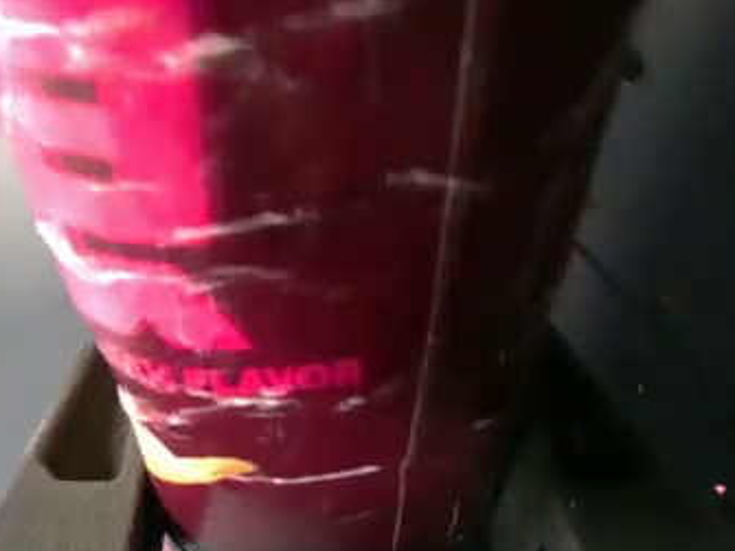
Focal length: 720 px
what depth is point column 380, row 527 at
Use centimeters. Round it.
8 centimeters.
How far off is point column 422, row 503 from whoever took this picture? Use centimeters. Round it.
8 centimeters.
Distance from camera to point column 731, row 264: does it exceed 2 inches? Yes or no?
Yes.
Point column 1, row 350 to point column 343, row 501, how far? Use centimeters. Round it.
16 centimeters.
